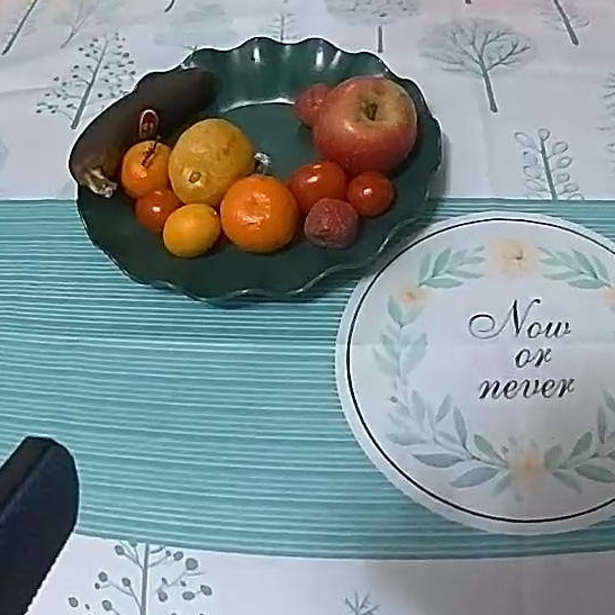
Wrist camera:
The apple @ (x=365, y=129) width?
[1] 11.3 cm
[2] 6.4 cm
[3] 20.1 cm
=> [2]
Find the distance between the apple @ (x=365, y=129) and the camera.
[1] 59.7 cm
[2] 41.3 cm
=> [2]
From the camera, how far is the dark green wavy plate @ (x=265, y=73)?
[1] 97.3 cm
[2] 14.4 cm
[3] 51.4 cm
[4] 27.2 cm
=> [3]
